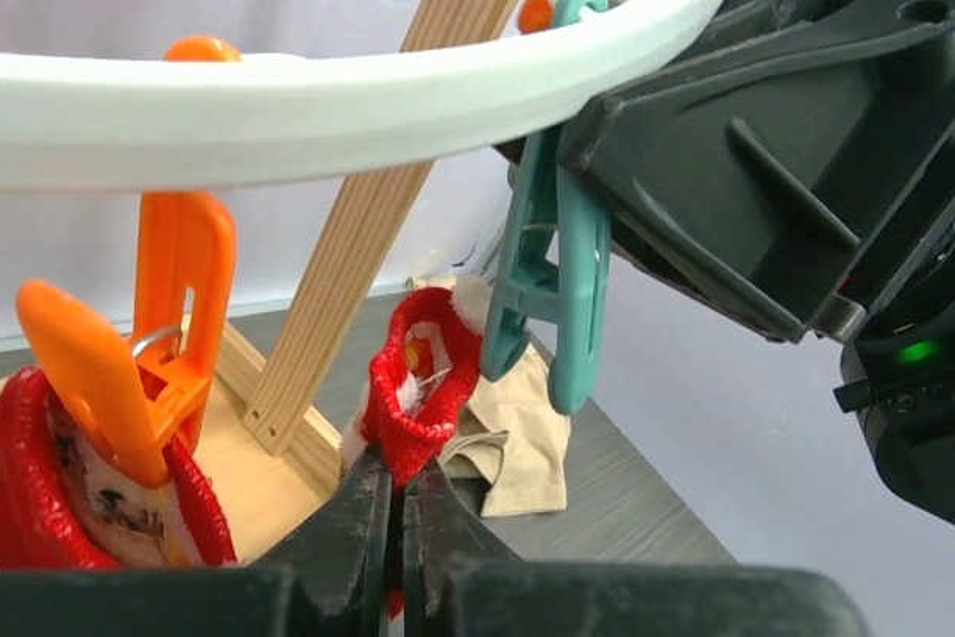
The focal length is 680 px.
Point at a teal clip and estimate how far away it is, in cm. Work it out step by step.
Location: (545, 289)
Edge pixels: (498, 258), (605, 277)
Apparent size = √((605 − 498)² + (277 − 258)²) = 109 px
True size ≈ 2.0 cm
Distance from the camera = focal length × true size ÷ apparent size = 680 × 2.0 ÷ 109 = 12.5 cm
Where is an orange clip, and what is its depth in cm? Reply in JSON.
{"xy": [131, 389], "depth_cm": 9.2}
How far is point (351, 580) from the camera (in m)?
0.075
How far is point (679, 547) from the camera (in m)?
0.764
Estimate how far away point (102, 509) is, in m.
0.116
